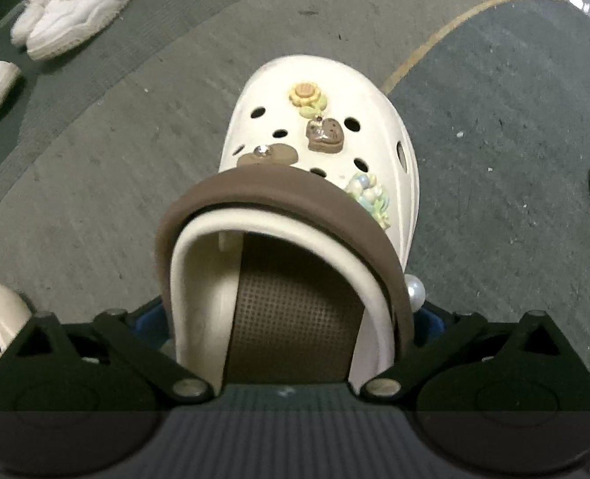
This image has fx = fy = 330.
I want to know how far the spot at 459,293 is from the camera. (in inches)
7.2
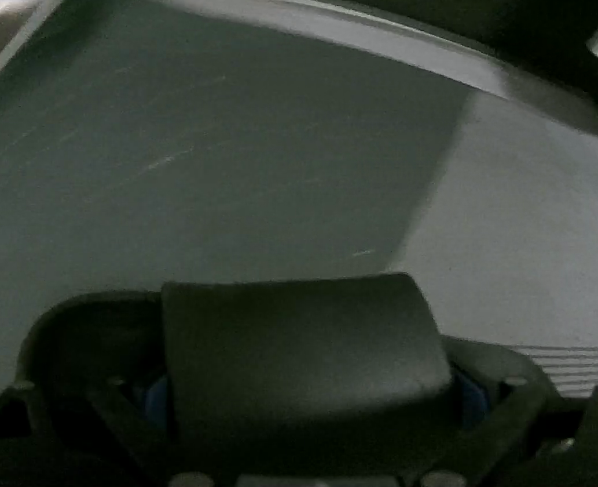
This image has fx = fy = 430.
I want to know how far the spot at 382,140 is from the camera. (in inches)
16.4
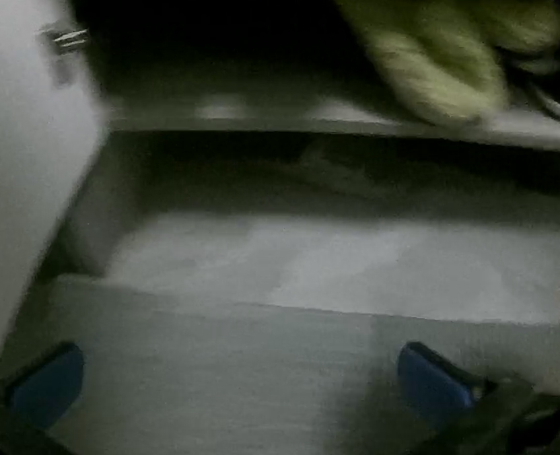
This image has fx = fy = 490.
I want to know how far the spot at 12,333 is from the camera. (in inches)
20.3
